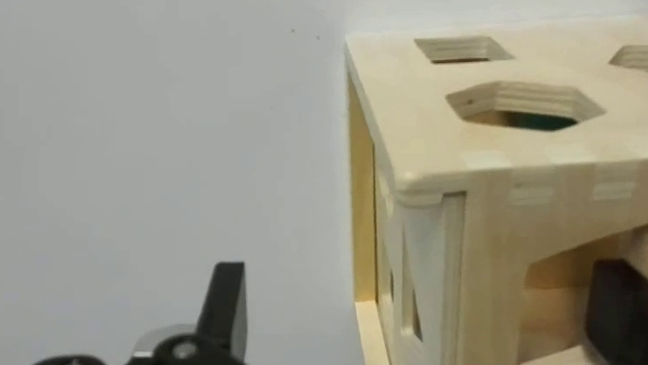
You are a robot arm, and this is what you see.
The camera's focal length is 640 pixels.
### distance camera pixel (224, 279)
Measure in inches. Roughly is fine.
6 inches

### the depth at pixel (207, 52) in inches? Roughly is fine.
11 inches

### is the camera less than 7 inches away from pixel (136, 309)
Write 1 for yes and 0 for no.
0

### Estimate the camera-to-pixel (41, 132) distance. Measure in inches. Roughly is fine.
11 inches

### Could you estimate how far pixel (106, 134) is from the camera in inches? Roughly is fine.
11 inches

